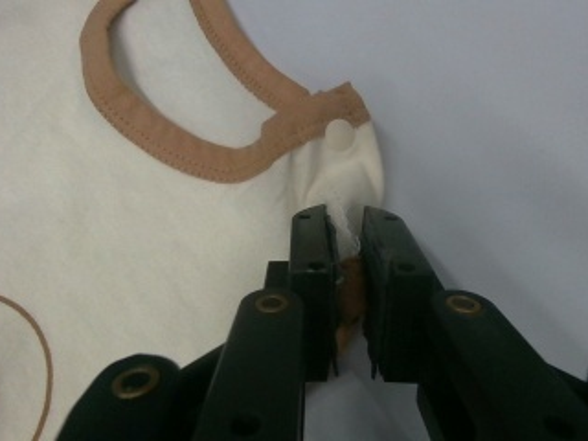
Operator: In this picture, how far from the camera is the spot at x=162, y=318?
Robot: Approx. 10.6 cm
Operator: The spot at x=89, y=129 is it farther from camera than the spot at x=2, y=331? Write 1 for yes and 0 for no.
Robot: 1
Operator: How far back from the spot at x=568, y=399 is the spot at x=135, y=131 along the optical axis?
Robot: Approx. 7.7 cm
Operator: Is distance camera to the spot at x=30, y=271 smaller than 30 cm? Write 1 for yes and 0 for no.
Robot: 1
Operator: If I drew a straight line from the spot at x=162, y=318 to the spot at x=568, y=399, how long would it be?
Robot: Approx. 8.9 cm
